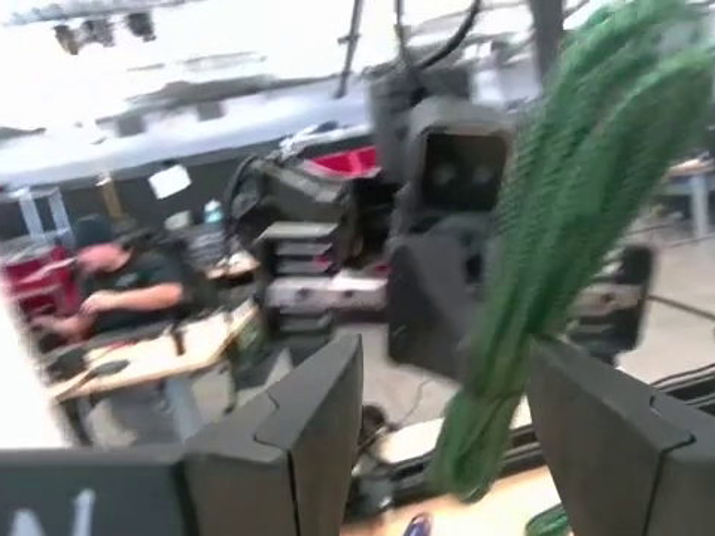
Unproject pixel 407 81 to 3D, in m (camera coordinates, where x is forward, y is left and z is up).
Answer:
(0.266, -0.028, 0.104)

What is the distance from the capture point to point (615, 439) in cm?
6.6

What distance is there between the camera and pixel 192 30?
451.4 centimetres

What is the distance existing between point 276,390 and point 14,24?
546.6 centimetres

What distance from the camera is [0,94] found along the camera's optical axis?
436.4cm

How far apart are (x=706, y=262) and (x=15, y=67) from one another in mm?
6100

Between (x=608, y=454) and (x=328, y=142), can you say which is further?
(x=328, y=142)

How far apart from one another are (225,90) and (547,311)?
501.2cm

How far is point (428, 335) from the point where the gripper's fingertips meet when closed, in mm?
82

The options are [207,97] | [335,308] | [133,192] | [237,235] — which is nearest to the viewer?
[335,308]

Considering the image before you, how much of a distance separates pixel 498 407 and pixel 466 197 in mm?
124

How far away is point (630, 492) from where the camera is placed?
63 mm

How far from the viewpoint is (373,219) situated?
0.319m

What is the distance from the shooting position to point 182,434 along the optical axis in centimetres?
210.9

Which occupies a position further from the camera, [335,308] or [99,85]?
[99,85]

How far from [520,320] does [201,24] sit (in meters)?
5.139

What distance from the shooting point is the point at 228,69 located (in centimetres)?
464.1

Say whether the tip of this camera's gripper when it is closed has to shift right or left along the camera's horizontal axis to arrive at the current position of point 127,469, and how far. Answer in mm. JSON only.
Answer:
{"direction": "left", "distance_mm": 37}

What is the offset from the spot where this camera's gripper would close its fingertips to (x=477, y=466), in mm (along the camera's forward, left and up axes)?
(33, -16, -40)

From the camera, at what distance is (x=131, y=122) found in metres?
4.547

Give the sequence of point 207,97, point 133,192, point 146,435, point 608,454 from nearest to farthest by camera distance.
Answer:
point 608,454, point 146,435, point 133,192, point 207,97

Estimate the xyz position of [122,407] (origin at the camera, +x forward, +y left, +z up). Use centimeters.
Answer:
(219.4, 101.8, -60.9)

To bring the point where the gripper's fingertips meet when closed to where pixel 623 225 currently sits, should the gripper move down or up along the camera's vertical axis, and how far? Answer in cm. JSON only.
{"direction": "up", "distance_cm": 2.9}

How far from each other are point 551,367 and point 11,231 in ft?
15.701

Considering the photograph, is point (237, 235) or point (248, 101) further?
point (248, 101)

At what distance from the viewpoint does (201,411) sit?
2.145 meters

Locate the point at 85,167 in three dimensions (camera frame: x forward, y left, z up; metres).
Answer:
(4.493, 2.391, 0.890)
